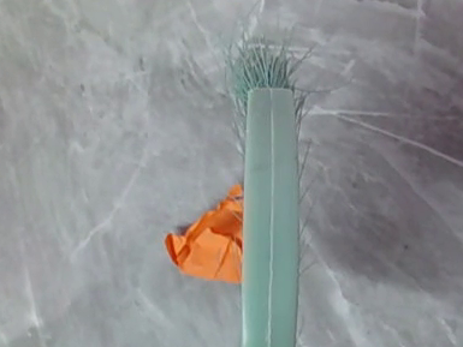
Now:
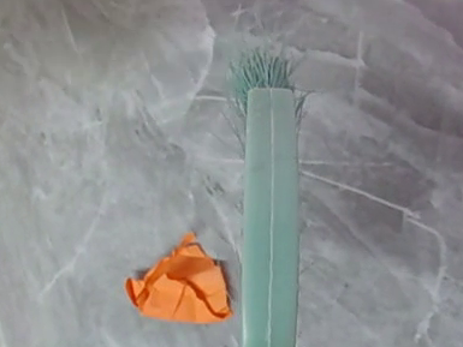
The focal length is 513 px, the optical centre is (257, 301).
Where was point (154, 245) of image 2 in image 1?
[198, 199]
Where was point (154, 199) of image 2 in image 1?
[199, 151]
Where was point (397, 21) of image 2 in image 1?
out of view
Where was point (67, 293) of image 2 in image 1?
[103, 251]
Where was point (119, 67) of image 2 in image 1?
[164, 17]
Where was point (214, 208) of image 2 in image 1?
hidden
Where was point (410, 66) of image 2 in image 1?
out of view
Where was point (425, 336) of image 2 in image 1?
out of view
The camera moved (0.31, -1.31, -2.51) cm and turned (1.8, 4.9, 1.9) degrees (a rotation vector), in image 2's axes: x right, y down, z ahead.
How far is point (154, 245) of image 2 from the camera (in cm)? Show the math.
Match in image 1: (198, 199)
Lens distortion: small
Corrected for the turn = (198, 199) rotated by (-1.8, -4.9, -1.9) degrees = (150, 217)
Disparity in y = 217 - 245 = -28 px
Pixels from centre = 217 - 301 = -84 px
Depth = (focal length * move down - pixels from centre * move ahead) / disparity = (513 * (-1.31) - (-84) * (-2.51)) / (-28) = (-672.03 - 210.84) / (-28) = -882.87 / (-28) = 31.5 cm
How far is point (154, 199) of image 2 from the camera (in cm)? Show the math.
Match in image 1: (199, 151)
Lens distortion: too large to triangulate
Depth ~ 30.9 cm
